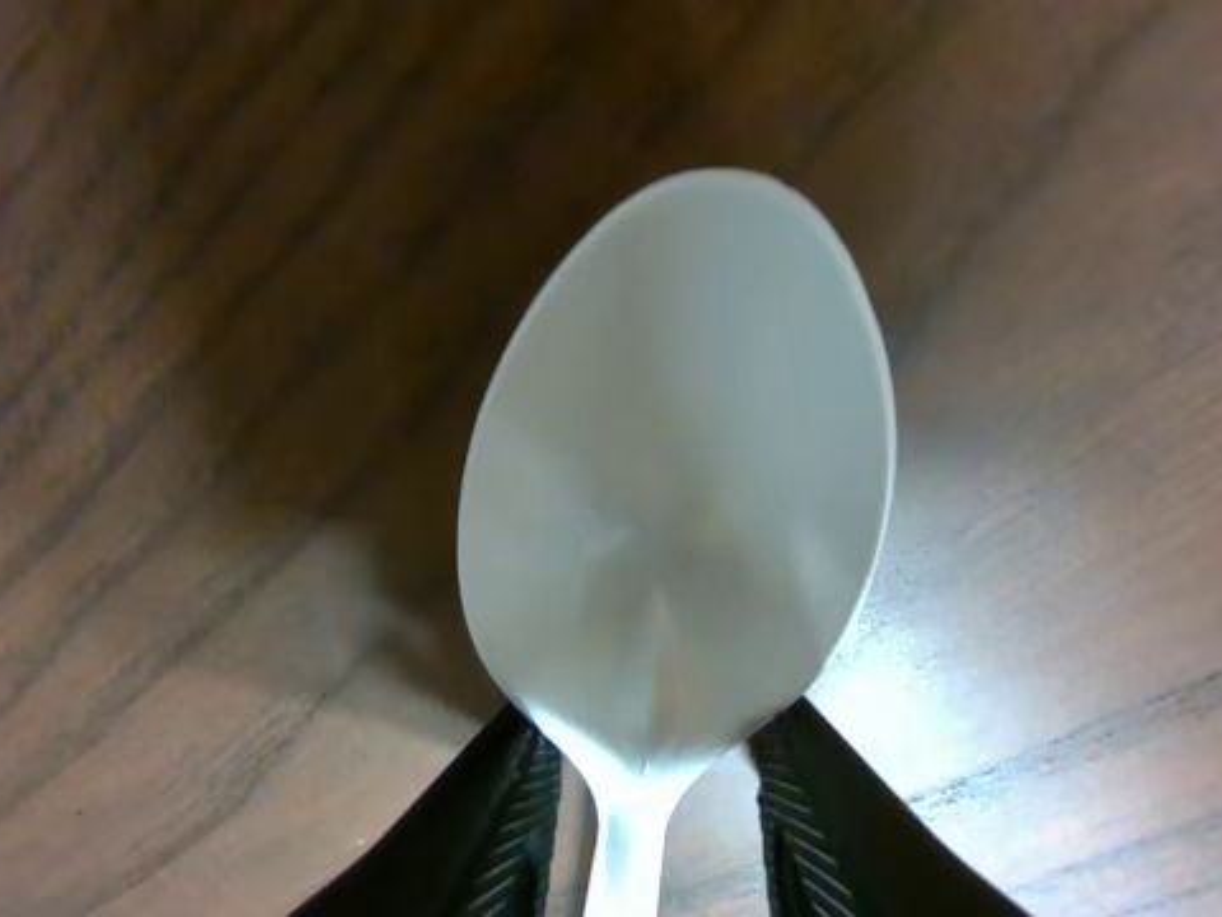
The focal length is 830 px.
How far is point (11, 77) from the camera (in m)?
0.064
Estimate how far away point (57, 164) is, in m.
0.067
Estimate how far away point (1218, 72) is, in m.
0.068
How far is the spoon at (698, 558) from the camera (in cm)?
8.3
